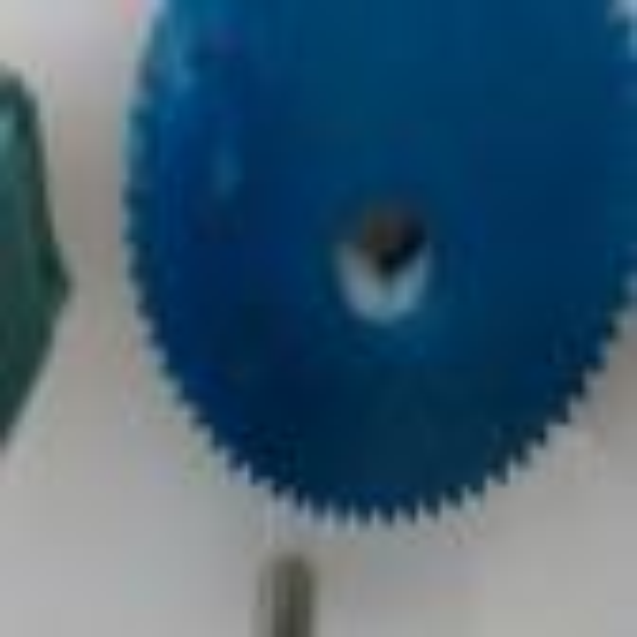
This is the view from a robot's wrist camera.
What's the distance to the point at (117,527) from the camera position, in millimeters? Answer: approx. 368 millimeters
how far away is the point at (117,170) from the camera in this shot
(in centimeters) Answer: approx. 30.1 centimeters
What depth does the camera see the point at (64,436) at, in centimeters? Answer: approx. 34.8 centimeters
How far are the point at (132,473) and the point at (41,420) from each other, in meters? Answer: approx. 0.069 meters
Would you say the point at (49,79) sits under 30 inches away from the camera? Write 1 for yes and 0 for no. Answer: 1
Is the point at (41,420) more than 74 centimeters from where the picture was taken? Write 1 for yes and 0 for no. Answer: 0
